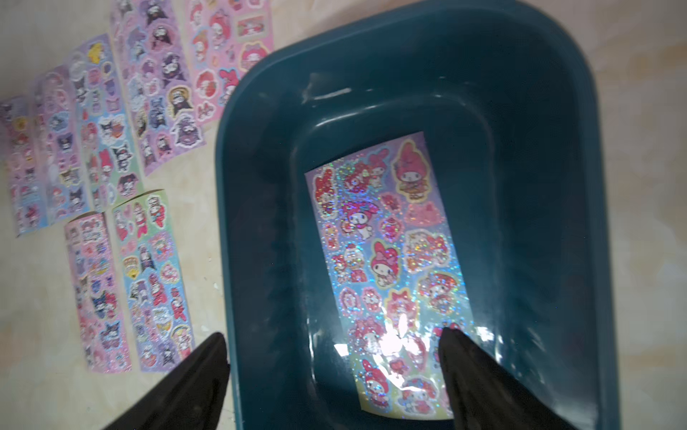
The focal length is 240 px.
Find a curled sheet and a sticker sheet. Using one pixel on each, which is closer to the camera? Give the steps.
Curled sheet: at (108, 147), depth ≈ 26.2 cm
Sticker sheet: at (387, 242), depth ≈ 15.9 cm
Comparison: 15.9 < 26.2
Closer to the camera: sticker sheet
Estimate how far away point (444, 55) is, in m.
0.12
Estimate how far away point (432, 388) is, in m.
0.16
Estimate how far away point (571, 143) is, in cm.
8.7
